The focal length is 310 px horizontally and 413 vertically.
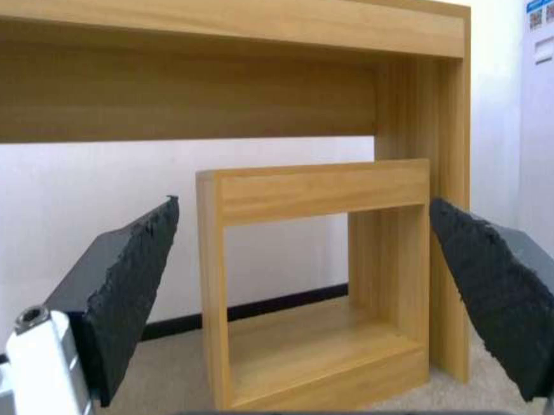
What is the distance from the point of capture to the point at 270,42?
1.967ft

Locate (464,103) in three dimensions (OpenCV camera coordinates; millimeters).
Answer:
(428, -179, 698)

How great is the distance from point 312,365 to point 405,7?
0.624 m

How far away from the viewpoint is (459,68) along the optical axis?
70.2 centimetres

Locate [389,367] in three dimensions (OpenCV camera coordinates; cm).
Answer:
(25.6, 27.4, 69.7)

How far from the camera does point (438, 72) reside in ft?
2.477

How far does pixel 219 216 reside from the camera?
586 millimetres

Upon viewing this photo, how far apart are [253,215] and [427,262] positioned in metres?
0.421

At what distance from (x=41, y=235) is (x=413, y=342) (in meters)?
1.153

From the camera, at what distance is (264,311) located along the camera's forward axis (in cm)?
120.3

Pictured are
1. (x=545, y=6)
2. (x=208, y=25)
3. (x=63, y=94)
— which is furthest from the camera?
(x=545, y=6)

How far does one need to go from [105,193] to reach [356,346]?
0.891 metres

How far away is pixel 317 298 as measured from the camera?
4.143 feet

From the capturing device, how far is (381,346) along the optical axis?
0.742 metres

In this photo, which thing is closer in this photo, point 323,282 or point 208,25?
point 208,25

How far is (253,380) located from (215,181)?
13.07 inches

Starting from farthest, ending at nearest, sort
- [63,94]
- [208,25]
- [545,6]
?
[545,6], [63,94], [208,25]

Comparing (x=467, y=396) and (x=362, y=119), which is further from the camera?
(x=362, y=119)

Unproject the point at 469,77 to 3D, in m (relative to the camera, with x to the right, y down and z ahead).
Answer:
(0.443, -0.224, 0.702)

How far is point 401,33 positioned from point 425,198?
279 millimetres

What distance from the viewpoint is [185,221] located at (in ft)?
3.738

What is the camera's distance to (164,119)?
85.6 centimetres

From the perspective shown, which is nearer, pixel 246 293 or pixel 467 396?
pixel 467 396
